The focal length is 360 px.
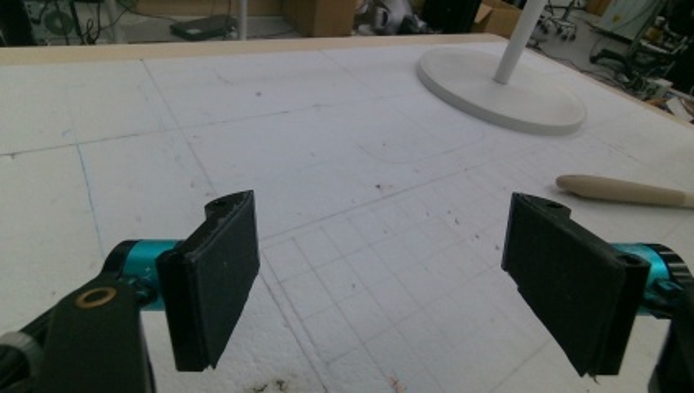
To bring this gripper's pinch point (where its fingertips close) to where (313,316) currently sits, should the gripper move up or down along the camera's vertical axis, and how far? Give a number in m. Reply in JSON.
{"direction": "down", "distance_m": 0.052}

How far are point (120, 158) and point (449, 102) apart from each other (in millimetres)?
314

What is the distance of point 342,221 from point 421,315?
74mm

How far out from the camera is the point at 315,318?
174 mm

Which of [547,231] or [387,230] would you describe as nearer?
[547,231]

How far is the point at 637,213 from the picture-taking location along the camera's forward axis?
0.29 meters

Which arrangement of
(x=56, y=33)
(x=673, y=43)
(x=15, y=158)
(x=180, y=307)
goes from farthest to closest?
(x=673, y=43) → (x=56, y=33) → (x=15, y=158) → (x=180, y=307)

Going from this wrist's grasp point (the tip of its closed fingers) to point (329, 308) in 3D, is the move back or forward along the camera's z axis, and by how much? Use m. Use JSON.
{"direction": "forward", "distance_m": 0.065}

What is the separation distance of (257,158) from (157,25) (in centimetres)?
235.2

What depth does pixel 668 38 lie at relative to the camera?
3.08m

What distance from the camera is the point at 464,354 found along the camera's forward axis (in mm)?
173

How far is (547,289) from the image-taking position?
0.08 metres

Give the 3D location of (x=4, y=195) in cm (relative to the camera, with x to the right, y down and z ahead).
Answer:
(-19.1, 0.0, 19.6)

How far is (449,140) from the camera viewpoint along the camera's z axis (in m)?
0.33

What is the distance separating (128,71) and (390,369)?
13.18 inches

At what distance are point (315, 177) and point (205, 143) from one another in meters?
0.09

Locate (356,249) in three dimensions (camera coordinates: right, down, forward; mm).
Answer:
(5, 31, 211)

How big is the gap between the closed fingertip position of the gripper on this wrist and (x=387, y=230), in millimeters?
116

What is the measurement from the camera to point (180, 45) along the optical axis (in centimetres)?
38.5

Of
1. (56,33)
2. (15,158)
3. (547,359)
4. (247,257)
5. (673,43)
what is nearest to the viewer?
(247,257)

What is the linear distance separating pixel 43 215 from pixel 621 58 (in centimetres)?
418.6

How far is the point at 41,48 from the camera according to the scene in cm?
32.7

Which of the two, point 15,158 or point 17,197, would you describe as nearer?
point 17,197

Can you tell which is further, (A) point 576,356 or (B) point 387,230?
(B) point 387,230

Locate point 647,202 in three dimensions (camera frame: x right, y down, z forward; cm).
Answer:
(25.4, 0.5, 29.8)

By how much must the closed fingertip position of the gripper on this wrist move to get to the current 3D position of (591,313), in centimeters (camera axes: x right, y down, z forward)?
(3.8, 1.6, -4.4)

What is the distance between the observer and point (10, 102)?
0.853ft
